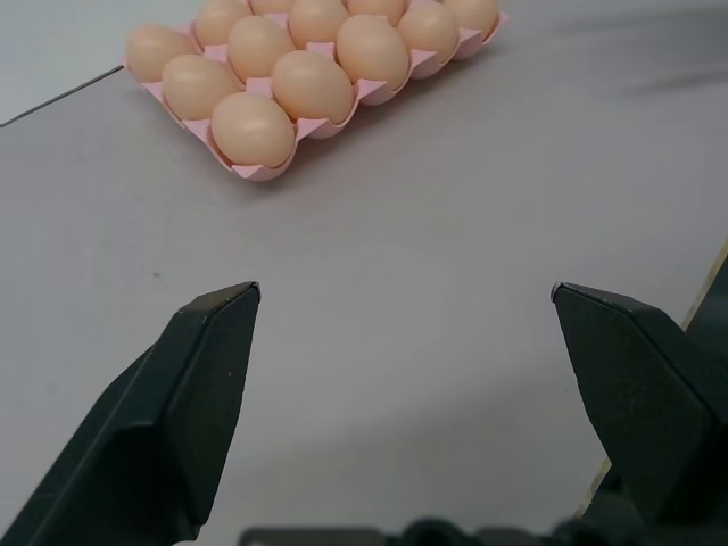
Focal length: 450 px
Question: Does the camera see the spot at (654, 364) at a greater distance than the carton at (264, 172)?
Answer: No.

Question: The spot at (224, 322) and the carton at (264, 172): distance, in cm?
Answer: 17.3 centimeters.

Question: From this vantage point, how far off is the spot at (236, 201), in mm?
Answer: 250 millimeters.

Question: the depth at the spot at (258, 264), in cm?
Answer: 22.8 centimeters.

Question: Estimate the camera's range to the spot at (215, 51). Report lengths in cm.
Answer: 26.6 centimeters.

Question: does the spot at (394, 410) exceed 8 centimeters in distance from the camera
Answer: Yes.

